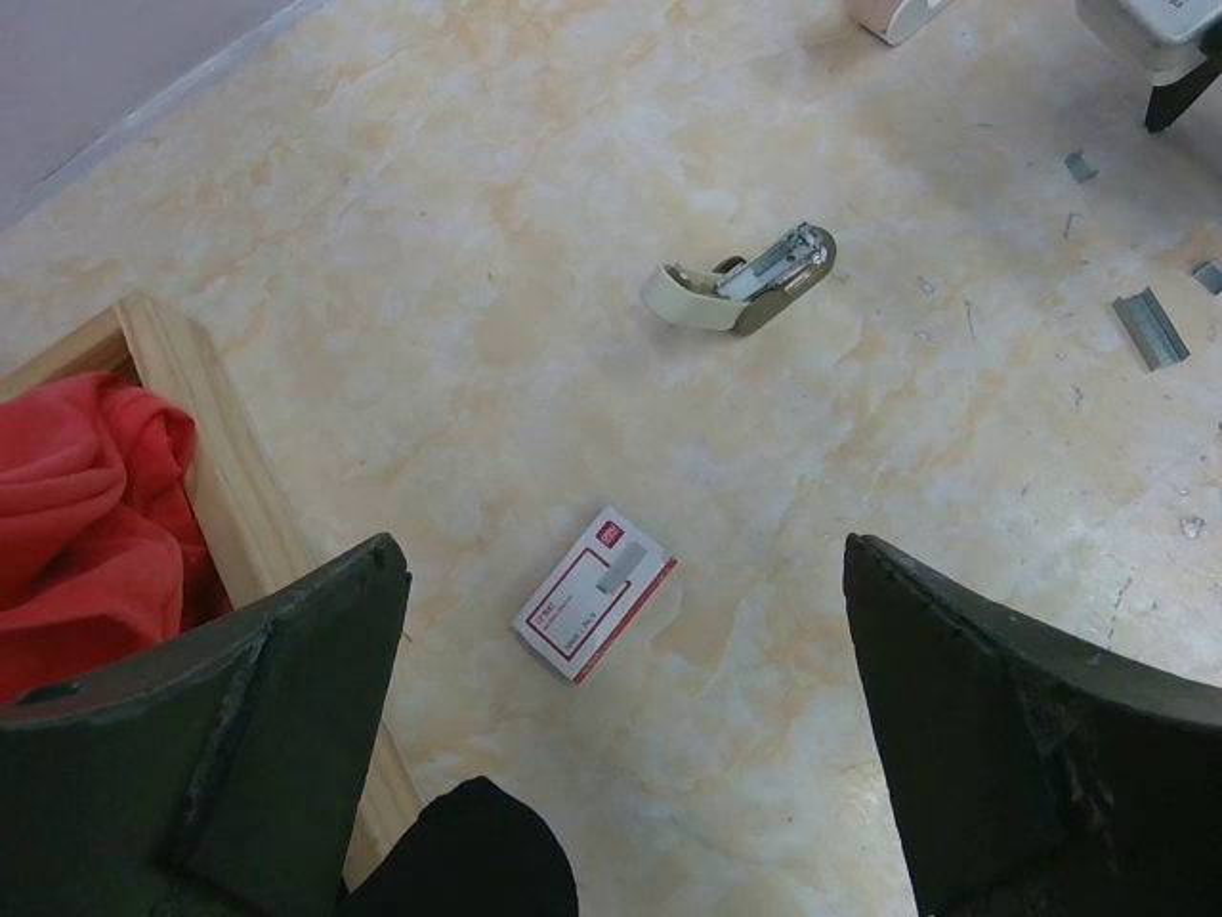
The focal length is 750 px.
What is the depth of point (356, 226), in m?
0.419
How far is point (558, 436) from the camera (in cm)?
35.9
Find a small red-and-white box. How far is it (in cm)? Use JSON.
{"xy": [575, 616], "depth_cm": 32.1}
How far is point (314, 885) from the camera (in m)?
0.105
